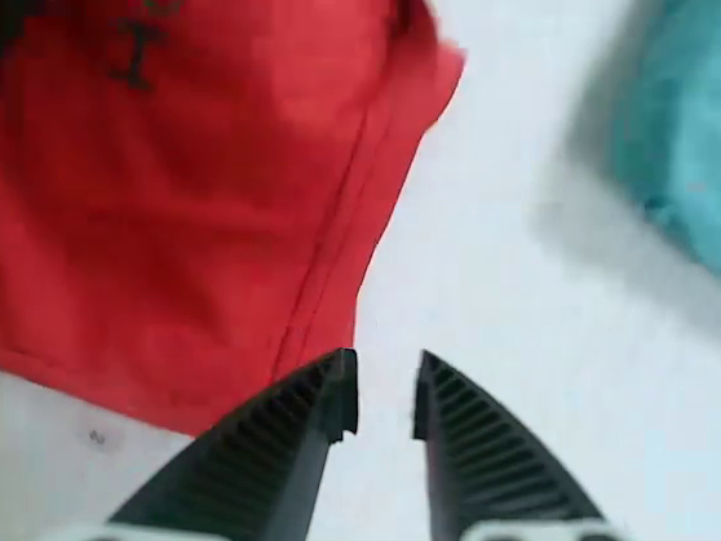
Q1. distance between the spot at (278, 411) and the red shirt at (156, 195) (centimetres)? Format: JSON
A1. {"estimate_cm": 9.4}

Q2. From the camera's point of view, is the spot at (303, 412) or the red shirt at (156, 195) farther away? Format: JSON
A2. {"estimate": "red shirt at (156, 195)"}

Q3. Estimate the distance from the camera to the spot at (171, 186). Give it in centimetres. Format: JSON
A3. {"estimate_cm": 17.6}

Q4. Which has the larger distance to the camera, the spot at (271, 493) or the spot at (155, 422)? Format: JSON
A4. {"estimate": "spot at (155, 422)"}

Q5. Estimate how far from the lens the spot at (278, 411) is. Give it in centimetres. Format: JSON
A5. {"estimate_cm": 10.9}

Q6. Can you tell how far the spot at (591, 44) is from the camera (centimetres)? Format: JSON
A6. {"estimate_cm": 18.9}

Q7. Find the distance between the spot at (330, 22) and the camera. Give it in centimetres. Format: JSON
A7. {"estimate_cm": 16.1}

